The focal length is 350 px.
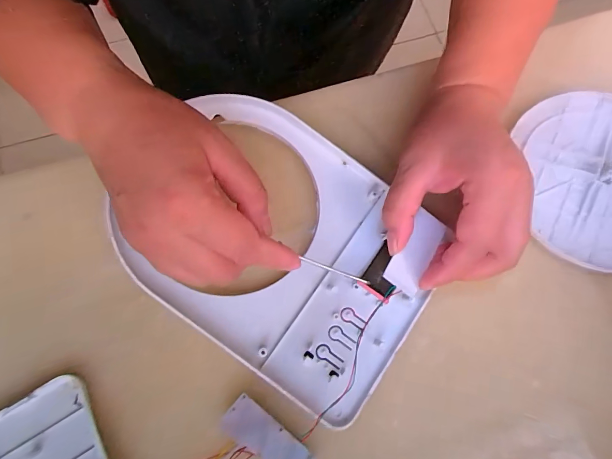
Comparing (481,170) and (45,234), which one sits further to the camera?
(45,234)

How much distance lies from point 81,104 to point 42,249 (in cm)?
15.7

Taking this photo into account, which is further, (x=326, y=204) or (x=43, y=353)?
(x=43, y=353)

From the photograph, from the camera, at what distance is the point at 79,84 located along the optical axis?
0.19 metres

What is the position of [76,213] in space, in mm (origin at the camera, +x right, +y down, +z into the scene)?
(-207, -15, 318)

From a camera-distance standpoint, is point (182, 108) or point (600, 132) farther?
point (600, 132)

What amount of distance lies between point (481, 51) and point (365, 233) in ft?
0.45

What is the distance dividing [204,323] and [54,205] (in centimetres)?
17.6

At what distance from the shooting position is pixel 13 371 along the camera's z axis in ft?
1.00

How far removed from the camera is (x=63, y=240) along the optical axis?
0.31 meters

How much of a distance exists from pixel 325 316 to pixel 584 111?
0.25m

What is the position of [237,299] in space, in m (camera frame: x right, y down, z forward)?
(-0.046, 0.047, 0.235)

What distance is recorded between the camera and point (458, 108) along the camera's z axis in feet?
0.72

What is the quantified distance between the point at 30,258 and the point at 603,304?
1.390ft

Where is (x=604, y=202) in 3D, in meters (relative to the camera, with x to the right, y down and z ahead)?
(0.216, -0.019, 0.254)

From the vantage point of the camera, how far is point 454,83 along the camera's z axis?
228 mm

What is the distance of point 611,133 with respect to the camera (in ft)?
0.88

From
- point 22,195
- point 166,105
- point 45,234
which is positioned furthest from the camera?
point 45,234

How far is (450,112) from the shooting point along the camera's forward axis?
219 mm

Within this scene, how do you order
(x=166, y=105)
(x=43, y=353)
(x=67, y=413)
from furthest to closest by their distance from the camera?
(x=43, y=353) > (x=67, y=413) > (x=166, y=105)

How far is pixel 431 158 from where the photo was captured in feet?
0.69

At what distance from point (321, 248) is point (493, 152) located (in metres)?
0.12

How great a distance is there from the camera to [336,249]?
247 millimetres
